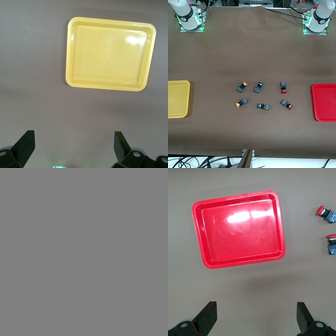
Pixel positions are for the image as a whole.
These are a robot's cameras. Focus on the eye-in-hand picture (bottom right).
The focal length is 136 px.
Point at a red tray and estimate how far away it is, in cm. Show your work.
Pixel: (238, 229)
Edge pixels: (197, 236), (282, 224)
Size in the image = √((282 − 197)² + (236 − 224)²) = 86 px
Physical size ≈ 33.1 cm
Distance from the camera = focal length × physical size / size in the image = 136 × 33.1 / 86 = 52.3 cm
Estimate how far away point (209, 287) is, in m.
0.582
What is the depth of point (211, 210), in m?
0.535
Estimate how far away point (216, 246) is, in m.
0.556
